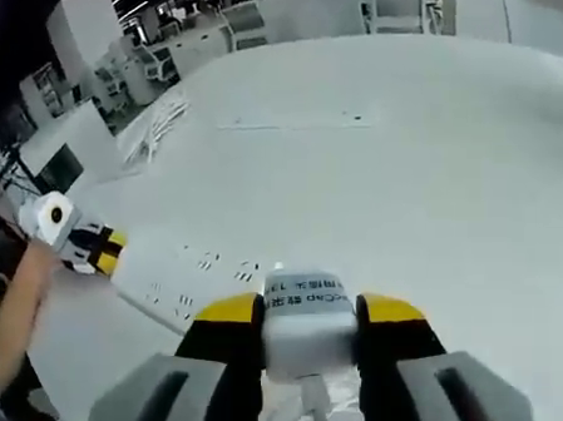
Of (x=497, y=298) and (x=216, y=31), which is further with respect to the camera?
(x=216, y=31)

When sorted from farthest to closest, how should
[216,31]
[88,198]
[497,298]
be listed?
[216,31]
[88,198]
[497,298]

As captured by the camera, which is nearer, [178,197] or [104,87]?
[178,197]

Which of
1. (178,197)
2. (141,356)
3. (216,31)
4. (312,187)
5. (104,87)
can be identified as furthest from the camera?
(104,87)

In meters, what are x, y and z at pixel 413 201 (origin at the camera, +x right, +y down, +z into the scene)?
(0.141, -0.008, 0.260)

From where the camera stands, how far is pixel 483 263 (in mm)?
189

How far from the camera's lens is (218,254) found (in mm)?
252

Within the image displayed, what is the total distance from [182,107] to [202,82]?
24.9 cm

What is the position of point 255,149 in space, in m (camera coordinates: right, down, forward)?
(-0.042, -0.093, 0.401)

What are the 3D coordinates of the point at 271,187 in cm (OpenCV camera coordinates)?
(-1.3, -2.9, 33.4)

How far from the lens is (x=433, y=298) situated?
0.189m

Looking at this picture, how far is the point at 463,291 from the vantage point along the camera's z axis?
7.17 inches

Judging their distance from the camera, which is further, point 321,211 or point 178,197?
point 178,197

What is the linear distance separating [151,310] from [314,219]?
199mm

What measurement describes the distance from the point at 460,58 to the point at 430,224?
56.2 centimetres

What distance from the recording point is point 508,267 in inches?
6.92

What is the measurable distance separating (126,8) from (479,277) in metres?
6.075

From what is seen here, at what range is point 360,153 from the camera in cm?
33.1

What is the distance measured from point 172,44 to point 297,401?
126.76 inches

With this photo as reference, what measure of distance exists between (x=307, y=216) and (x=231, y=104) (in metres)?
0.385

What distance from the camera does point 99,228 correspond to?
317mm

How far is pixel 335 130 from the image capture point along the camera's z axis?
379 millimetres

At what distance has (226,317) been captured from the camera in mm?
89
